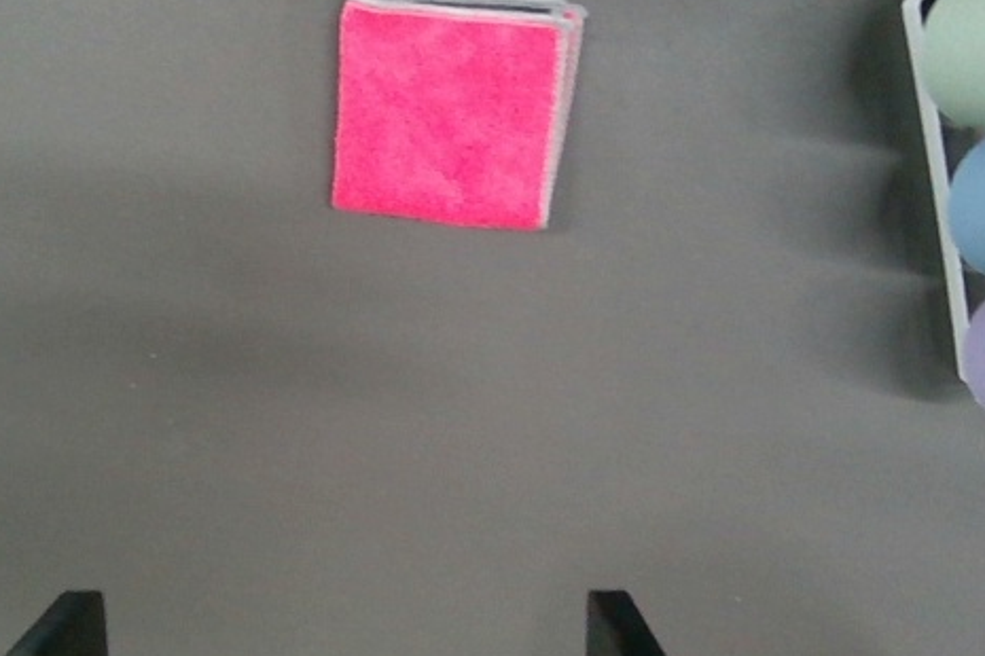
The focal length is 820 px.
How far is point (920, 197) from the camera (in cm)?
44.2
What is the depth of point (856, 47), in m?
0.420
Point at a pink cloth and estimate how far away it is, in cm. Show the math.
Position in the image: (456, 94)
Opposite edges: (339, 99), (563, 116)
Size in the image = √((563 - 339)² + (116 - 99)²) = 225 px
True size ≈ 11.9 cm
Depth = focal length × true size / size in the image = 820 × 11.9 / 225 = 43.4 cm
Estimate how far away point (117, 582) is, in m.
0.579
